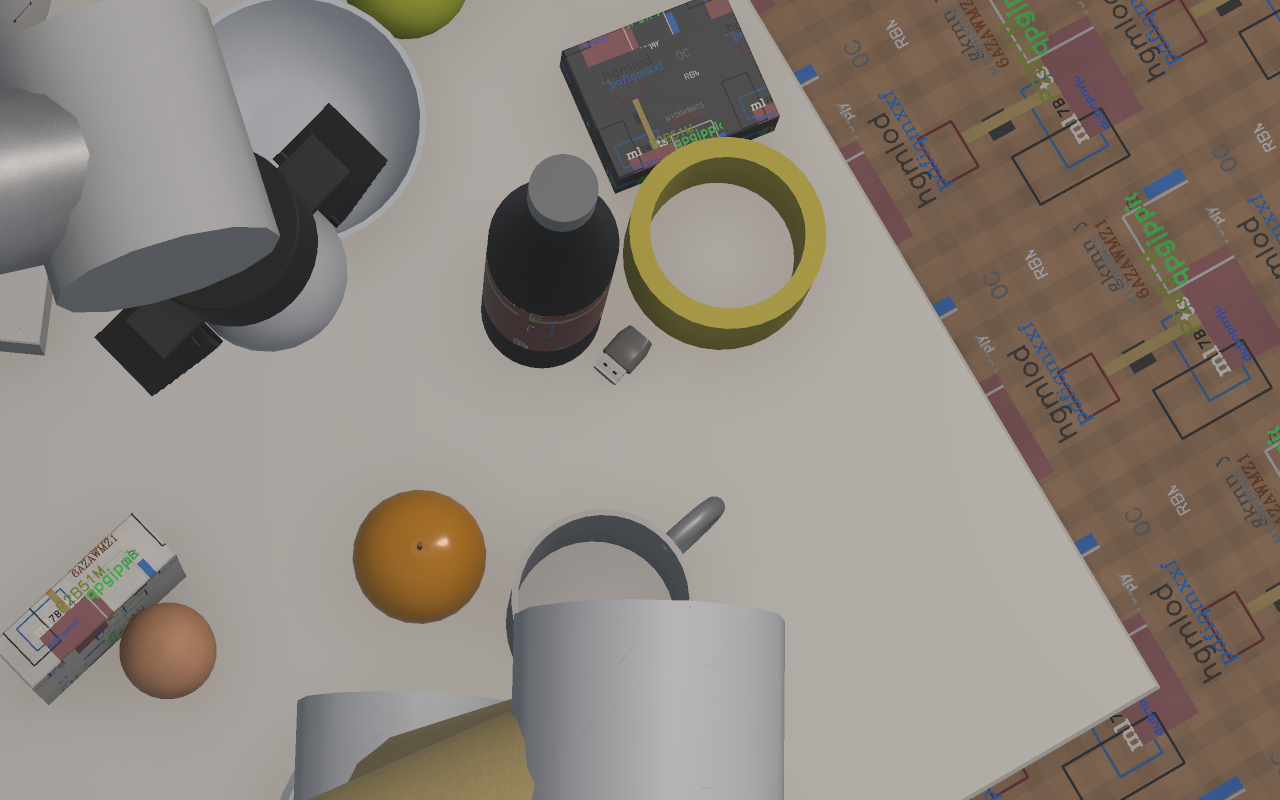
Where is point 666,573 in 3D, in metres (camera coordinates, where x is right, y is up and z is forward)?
(0.013, -0.084, 1.542)

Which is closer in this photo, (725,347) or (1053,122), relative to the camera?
(725,347)

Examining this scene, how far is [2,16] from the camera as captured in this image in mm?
1540

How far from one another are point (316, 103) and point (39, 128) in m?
0.514

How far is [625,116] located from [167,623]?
33.6 centimetres

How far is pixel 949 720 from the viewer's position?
156.4 centimetres

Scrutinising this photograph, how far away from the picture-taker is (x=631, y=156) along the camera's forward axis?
1.580m

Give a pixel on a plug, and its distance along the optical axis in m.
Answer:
[623, 354], 1.580 m

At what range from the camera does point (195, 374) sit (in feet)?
5.156

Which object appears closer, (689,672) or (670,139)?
(689,672)

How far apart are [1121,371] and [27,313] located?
1166mm

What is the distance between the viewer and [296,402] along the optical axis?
5.159 ft

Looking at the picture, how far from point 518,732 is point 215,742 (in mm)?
500

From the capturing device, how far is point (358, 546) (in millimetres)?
1518

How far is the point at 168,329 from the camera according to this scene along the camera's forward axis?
128.3 cm

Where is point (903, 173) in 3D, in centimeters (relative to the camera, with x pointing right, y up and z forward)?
(20.7, 17.8, 251.7)

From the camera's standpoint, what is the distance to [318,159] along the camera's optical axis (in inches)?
50.66

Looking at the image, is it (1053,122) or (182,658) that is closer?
(182,658)
